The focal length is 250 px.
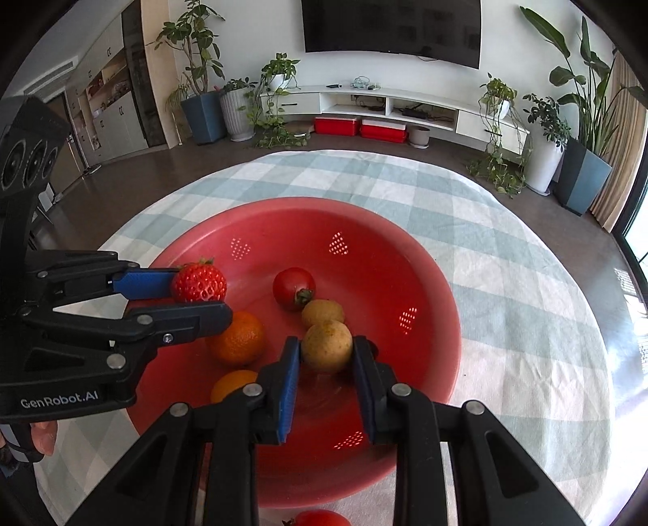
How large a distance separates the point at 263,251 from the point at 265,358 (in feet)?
0.275

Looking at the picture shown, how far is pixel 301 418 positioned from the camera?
127 mm

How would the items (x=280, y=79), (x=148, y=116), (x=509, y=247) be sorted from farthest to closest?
(x=148, y=116) → (x=280, y=79) → (x=509, y=247)

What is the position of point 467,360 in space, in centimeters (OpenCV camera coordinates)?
(10.1, 5.6, 14.9)

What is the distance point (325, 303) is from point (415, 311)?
55 millimetres

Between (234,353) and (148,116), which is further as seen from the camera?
(148,116)

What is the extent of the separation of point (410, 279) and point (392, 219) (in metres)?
0.129

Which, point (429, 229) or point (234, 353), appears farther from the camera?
point (429, 229)

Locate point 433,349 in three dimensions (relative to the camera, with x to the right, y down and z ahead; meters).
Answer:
(0.052, 0.033, 0.106)

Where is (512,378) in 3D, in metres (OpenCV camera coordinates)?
(0.139, 0.072, 0.134)

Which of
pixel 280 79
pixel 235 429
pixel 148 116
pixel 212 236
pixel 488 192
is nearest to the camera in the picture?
pixel 235 429

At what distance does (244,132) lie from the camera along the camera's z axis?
6.101ft

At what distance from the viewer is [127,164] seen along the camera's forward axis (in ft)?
7.442

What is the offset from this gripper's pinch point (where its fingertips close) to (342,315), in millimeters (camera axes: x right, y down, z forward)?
(10, -15, 24)

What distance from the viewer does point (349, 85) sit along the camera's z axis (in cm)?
155.3

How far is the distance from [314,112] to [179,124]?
1738 millimetres

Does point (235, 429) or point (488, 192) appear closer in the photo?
point (235, 429)

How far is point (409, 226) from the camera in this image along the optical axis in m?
0.243

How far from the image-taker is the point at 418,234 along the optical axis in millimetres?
235

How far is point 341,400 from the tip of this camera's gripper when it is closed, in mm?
34

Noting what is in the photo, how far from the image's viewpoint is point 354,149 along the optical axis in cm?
157.1

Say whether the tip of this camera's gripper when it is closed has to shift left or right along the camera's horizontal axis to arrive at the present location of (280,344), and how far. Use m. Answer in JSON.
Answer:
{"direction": "left", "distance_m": 0.030}

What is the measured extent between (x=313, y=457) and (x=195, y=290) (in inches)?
4.01

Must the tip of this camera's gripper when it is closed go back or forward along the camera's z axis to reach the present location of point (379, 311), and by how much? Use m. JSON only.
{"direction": "forward", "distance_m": 0.032}

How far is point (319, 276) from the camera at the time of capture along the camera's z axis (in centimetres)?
19.0

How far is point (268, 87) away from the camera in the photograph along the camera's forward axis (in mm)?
1532

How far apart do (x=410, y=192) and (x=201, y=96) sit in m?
2.351
